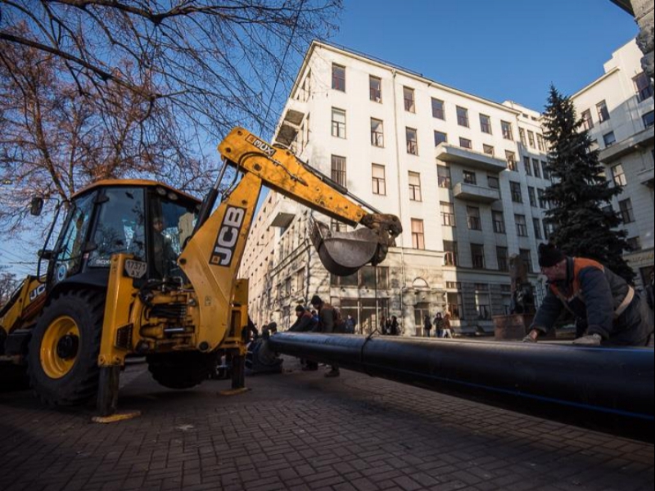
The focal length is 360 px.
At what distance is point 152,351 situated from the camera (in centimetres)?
483

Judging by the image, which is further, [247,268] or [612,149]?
[247,268]

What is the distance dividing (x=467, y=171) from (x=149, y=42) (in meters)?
30.0

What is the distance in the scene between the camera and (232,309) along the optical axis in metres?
5.89

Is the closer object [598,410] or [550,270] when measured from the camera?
[598,410]

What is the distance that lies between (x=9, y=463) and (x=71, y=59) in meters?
5.82

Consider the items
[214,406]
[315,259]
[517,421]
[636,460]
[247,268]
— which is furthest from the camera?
[247,268]

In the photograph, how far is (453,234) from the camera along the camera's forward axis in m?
29.0

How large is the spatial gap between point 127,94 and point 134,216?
3003 mm

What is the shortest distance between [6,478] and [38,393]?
2.44 meters

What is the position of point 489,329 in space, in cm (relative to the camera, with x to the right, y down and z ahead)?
(1218, 632, 2691)

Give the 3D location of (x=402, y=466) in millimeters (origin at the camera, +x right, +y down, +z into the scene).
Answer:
(611, 1807, 2916)

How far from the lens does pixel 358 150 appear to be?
2619 centimetres

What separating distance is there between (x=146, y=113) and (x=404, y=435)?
7117mm

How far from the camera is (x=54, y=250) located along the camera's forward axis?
6.24 m

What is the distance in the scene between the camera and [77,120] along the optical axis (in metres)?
8.71

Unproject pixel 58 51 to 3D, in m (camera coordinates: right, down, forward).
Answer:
(-4.32, -3.11, 5.75)

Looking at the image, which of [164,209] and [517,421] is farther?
[164,209]

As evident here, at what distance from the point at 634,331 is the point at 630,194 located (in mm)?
27059

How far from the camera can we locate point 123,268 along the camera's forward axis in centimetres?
474

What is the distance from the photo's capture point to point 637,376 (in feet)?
5.28

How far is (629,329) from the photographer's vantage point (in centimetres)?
326

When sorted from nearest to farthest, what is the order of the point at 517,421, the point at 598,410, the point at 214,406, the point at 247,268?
the point at 598,410, the point at 517,421, the point at 214,406, the point at 247,268
